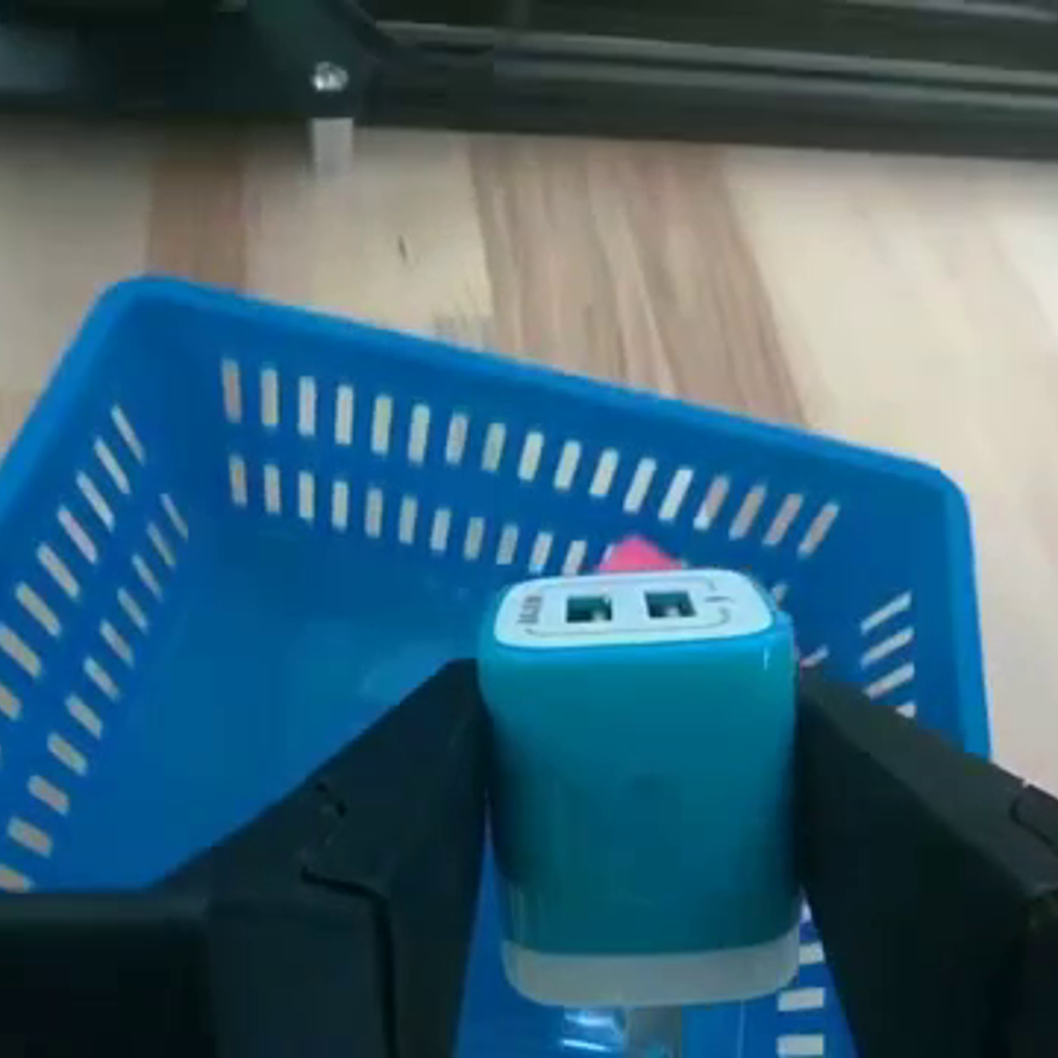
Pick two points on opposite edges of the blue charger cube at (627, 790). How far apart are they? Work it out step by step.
Physical span ≈ 2.9 cm
Edges: (495, 802), (791, 776)
Span in the image = sqrt((791 - 495)^2 + (802 - 776)^2) = 297 px
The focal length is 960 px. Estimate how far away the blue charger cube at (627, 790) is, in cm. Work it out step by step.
Depth = focal length * physical span / span in the image = 960 * 2.9 / 297 = 9.4 cm
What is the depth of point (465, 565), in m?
0.195
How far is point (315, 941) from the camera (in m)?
0.048
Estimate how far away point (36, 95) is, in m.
0.228
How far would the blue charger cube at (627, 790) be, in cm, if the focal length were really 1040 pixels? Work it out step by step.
Depth = focal length * physical span / span in the image = 1040 * 2.9 / 297 = 10.2 cm
